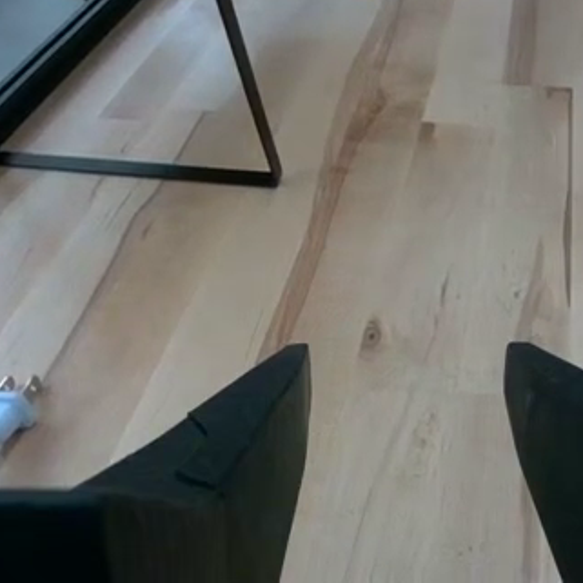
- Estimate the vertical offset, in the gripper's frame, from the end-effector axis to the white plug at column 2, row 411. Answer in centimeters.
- Move the gripper 8.1 centimeters down.
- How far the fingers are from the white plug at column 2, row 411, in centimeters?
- Around 20.1 centimeters, I'd say.
